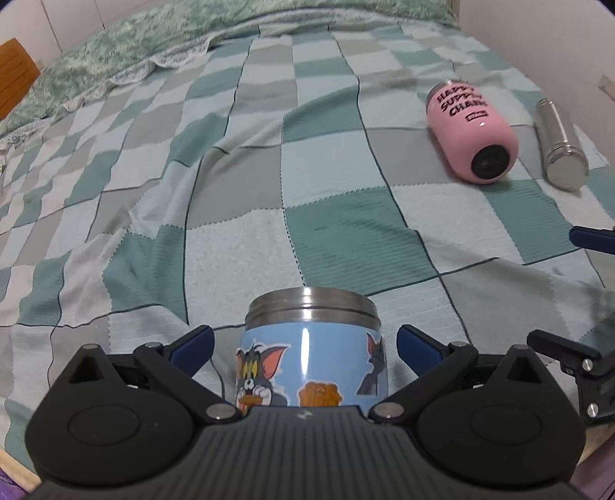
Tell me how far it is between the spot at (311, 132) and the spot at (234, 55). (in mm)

394

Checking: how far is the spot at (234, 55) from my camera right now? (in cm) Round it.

52

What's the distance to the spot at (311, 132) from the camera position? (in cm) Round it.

32

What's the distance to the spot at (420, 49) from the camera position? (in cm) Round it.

47

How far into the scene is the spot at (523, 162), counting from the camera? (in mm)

273

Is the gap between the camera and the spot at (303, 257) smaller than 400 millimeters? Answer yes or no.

yes

